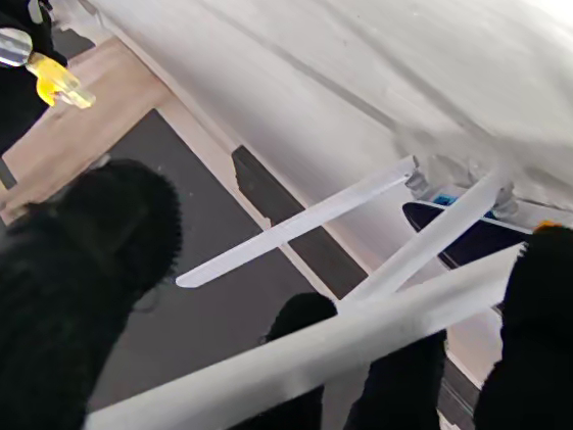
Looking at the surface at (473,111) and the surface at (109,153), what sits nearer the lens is the surface at (473,111).
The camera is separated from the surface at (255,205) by seventy-seven centimetres.
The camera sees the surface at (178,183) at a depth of eighty-two centimetres.
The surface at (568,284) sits eleven centimetres from the camera.
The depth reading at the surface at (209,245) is seventy-seven centimetres.
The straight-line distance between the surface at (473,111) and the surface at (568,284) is fifteen centimetres.
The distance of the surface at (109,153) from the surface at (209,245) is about twenty-four centimetres.
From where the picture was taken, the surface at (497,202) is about twenty-seven centimetres away.
